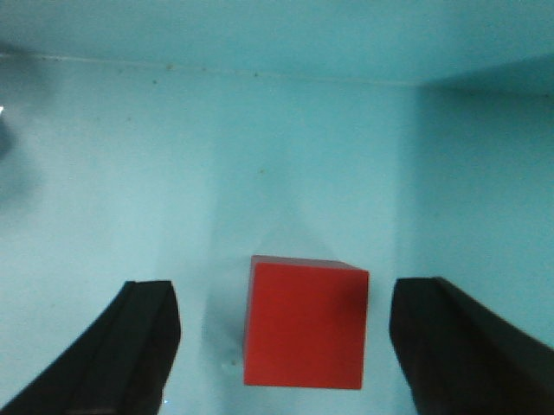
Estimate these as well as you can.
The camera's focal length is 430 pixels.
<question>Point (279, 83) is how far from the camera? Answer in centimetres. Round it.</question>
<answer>Point (279, 83) sits about 18 centimetres away.</answer>
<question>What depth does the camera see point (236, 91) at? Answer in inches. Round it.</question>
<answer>Its depth is about 7 inches.</answer>
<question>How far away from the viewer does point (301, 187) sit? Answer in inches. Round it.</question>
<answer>Looks like 7 inches.</answer>
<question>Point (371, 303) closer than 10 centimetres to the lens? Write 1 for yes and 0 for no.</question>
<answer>0</answer>
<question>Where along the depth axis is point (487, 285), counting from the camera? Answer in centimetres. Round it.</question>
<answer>It's roughly 18 centimetres from the lens.</answer>
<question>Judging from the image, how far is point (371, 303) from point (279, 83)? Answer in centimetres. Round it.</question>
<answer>That's roughly 10 centimetres.</answer>
